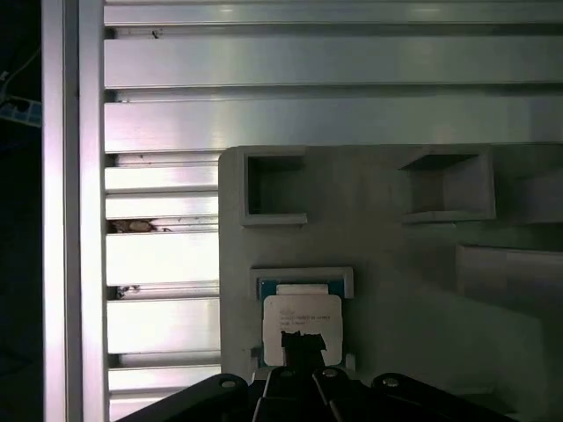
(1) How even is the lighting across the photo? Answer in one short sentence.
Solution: The lighting is uneven, with bright glare on the metal slats at the left and darker areas elsewhere.
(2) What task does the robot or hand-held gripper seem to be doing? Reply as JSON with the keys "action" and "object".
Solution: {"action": "picking up or placing", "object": "computer processor chip"}
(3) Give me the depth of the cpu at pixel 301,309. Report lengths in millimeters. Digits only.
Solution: 189
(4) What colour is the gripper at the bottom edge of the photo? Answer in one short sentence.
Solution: The gripper is black.
